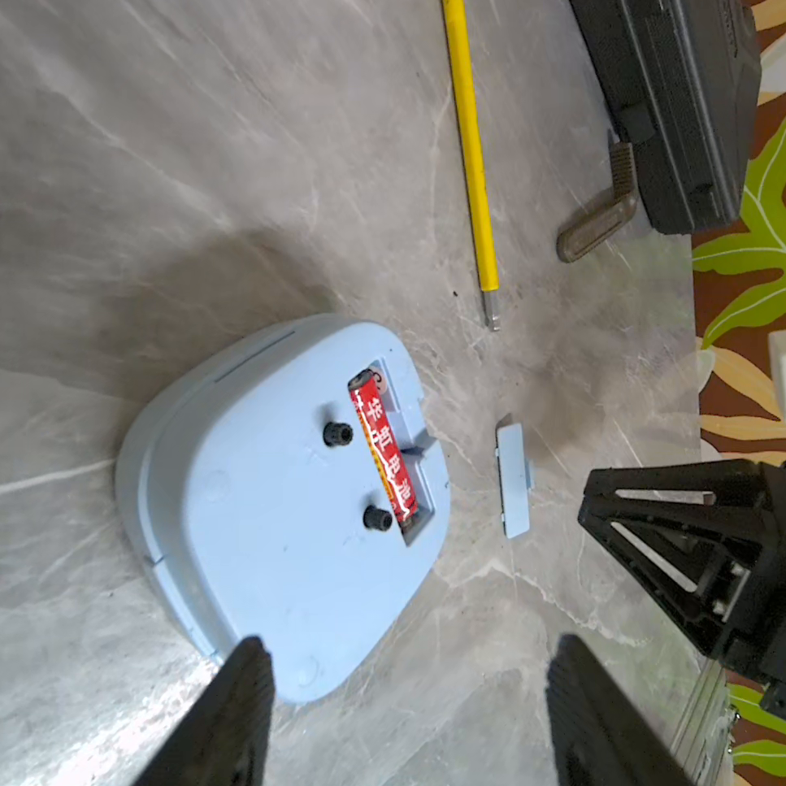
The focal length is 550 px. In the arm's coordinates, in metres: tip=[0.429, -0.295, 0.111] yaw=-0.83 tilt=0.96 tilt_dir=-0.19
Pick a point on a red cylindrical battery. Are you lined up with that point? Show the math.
Red cylindrical battery: at (384, 454)
Going straight down, the gripper lands at: (234, 594)
Error right in the image ≈ 0.053 m
Error up in the image ≈ 0.026 m
Image right, in the arm's axes = (cos(yaw), sin(yaw)) = (cos(-0.83), sin(-0.83)) = (0.675, -0.738)
Image up, in the arm's axes = (-sin(yaw), cos(yaw)) = (0.738, 0.675)
Move = error right × image right + error up × image up = 0.053 × (0.675, -0.738) + 0.026 × (0.738, 0.675) = (0.055, -0.022) m
Goal = tip + move = (0.429, -0.295) + (0.055, -0.022) = (0.484, -0.317) m
Length of the move = √(0.055² + (-0.022)²) = 0.059 m
Lined up (within 0.02 m)? 0.059 ≥ 0.02, so no
